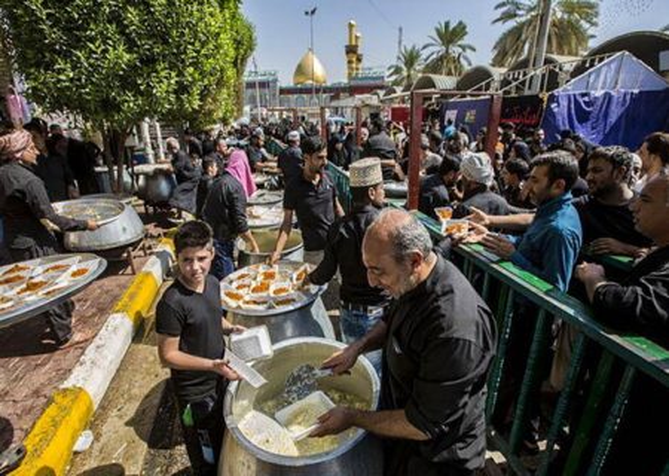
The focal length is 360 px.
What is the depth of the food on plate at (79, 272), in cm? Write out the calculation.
Endpoints: (70, 276), (89, 270)
Actual span ≈ 16.3 cm
Span in the image = √((89 − 70)² + (276 − 270)²) = 20 px
Distance from the camera = focal length × actual span / span in the image = 360 × 16.3 / 20 = 293.4 cm
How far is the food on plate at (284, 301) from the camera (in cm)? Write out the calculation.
Endpoints: (273, 302), (296, 299)
Actual span ≈ 20.0 cm
Span in the image = √((296 − 273)² + (302 − 299)²) = 23 px
Distance from the camera = focal length × actual span / span in the image = 360 × 20.0 / 23 = 313.0 cm
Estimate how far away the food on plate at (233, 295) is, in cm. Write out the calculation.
Endpoints: (224, 292), (243, 297)
Actual span ≈ 18.1 cm
Span in the image = √((243 − 224)² + (297 − 292)²) = 20 px
Distance from the camera = focal length × actual span / span in the image = 360 × 18.1 / 20 = 325.8 cm
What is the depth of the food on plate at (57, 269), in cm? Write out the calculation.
Endpoints: (45, 269), (69, 268)
Actual span ≈ 21.2 cm
Span in the image = √((69 − 45)² + (269 − 268)²) = 24 px
Distance from the camera = focal length × actual span / span in the image = 360 × 21.2 / 24 = 318.0 cm
